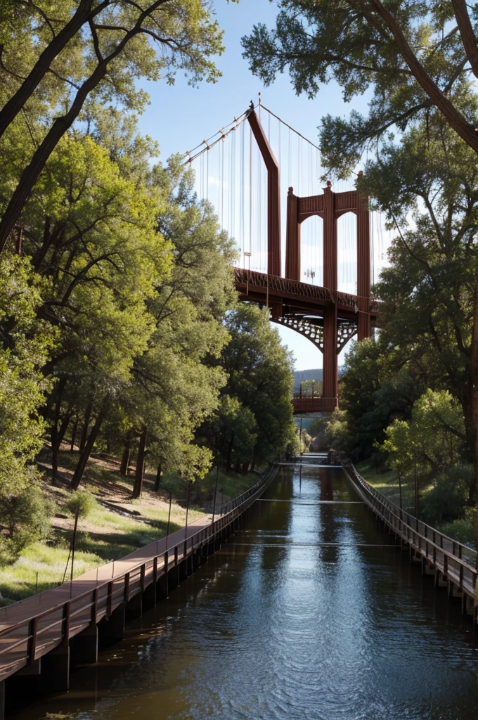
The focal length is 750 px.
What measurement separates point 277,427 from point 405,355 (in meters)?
27.7

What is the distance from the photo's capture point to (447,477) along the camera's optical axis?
30062 millimetres

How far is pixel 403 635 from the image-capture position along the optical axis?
59.4ft

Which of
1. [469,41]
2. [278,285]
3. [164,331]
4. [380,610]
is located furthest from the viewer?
[278,285]

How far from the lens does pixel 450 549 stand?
2347cm

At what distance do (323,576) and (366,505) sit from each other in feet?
69.2

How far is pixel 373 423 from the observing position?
63.4 m

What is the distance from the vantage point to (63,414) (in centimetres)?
3453

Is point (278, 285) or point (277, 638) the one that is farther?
point (278, 285)

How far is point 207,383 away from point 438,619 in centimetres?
1340

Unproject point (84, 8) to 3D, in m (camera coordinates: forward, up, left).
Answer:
(12.52, 5.82, 2.56)

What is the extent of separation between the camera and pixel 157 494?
37.8 m

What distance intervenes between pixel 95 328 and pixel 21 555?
20.4ft

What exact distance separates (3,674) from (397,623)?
37.0ft

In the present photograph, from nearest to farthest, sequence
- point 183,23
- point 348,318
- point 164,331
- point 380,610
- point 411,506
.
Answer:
1. point 183,23
2. point 380,610
3. point 164,331
4. point 411,506
5. point 348,318

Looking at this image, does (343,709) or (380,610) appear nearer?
(343,709)

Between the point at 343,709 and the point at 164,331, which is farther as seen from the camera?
the point at 164,331

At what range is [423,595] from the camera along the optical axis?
22750mm

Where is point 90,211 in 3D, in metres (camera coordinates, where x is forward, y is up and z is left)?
(20.72, 4.06, 4.08)

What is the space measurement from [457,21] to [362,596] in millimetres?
16023

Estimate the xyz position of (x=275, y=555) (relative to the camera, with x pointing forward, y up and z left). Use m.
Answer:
(28.77, -7.44, -1.38)

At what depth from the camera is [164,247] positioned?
73.0 feet

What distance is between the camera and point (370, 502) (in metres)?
43.5
